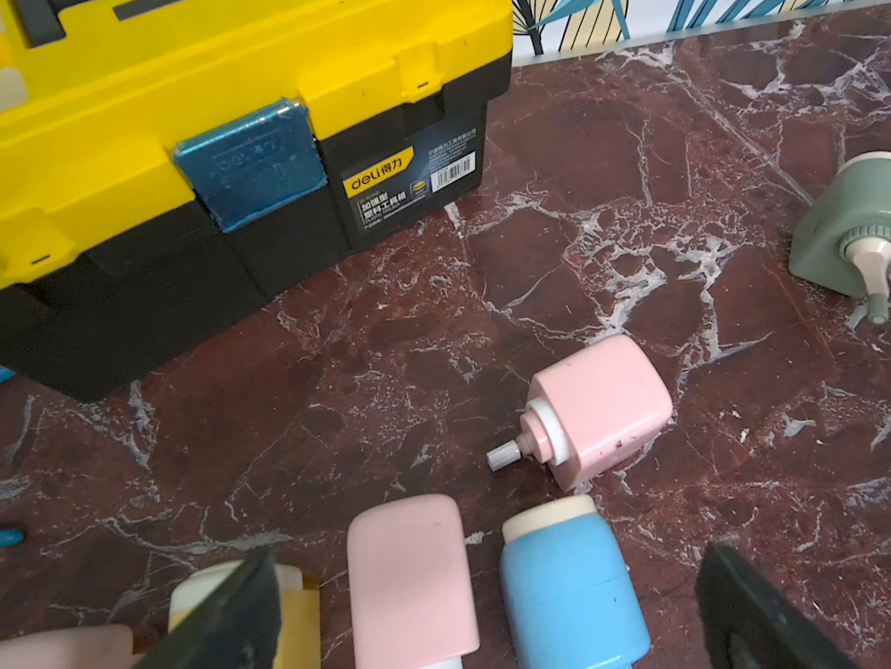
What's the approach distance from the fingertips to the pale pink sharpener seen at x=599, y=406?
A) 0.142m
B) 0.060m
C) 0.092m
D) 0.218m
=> A
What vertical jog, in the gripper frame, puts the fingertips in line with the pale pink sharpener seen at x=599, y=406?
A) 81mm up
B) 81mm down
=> B
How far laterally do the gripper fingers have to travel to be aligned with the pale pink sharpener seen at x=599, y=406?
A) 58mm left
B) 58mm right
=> B
